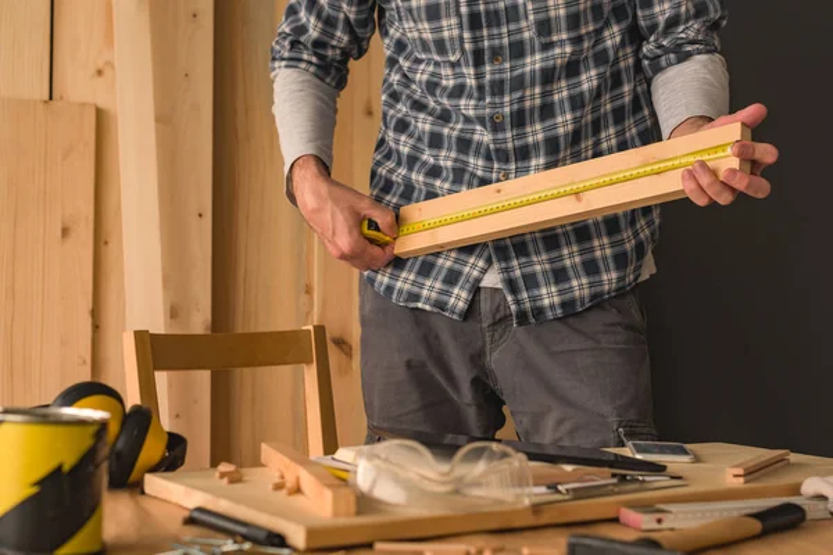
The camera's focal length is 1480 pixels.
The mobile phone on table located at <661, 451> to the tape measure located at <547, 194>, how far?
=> 1.4 ft
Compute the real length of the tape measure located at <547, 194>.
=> 1.7 ft
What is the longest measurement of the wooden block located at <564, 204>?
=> 1.7 ft
